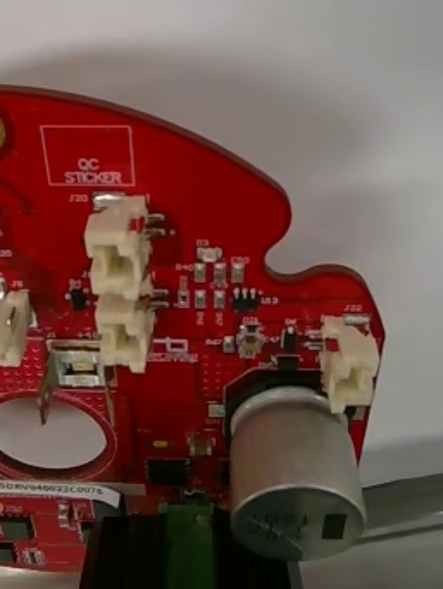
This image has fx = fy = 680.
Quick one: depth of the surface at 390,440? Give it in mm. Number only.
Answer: 142
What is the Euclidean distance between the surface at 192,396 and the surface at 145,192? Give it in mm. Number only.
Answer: 34
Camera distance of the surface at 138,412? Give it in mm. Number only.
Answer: 101
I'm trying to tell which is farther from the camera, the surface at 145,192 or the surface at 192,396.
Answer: surface at 192,396
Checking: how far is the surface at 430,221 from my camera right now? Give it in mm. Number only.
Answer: 112
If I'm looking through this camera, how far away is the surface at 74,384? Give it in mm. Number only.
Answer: 98
